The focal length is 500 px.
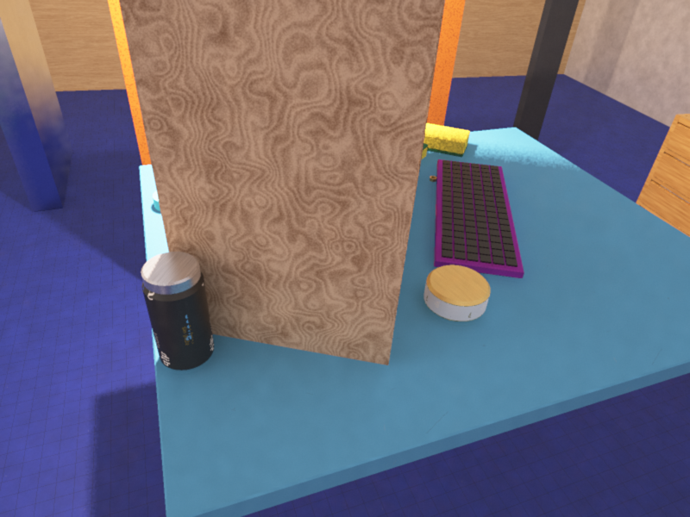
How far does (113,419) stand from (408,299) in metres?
0.920

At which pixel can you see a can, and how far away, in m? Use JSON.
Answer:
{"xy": [456, 293], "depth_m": 0.649}

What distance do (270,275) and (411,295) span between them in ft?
0.767

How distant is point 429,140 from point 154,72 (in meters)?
0.736

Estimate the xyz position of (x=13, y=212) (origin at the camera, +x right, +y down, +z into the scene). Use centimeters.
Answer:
(-129.8, -18.1, 195.6)

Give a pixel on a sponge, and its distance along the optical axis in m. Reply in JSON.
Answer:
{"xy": [446, 140], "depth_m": 1.063}

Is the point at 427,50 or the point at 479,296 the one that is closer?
the point at 427,50

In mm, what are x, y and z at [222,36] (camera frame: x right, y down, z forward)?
(-99, -180, 404)

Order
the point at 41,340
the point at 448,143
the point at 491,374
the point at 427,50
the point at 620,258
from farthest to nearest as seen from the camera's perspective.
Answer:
1. the point at 41,340
2. the point at 448,143
3. the point at 620,258
4. the point at 491,374
5. the point at 427,50

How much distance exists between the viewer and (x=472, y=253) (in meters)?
0.754

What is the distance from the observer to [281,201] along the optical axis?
19.09 inches

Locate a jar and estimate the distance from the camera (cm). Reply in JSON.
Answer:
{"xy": [178, 309], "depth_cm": 51.0}

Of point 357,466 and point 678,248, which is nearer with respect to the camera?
point 357,466

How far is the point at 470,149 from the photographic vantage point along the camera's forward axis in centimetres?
110.8

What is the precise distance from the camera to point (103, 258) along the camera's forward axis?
175.0 centimetres

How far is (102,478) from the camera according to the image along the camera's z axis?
1.110 meters

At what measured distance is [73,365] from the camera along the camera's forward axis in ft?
4.464

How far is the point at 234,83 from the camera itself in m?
0.425

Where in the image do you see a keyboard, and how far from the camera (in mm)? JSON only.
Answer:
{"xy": [474, 220], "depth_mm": 833}

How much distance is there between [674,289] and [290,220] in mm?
596

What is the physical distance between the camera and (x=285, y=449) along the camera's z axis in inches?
19.50
